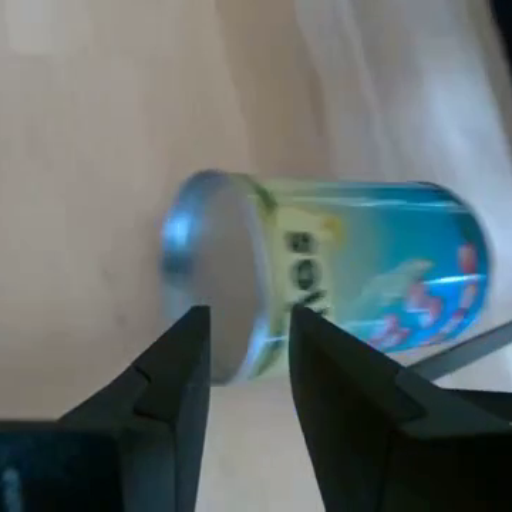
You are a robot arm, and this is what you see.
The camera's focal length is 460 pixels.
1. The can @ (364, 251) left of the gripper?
No.
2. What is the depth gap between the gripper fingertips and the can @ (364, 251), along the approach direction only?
2.8 cm.
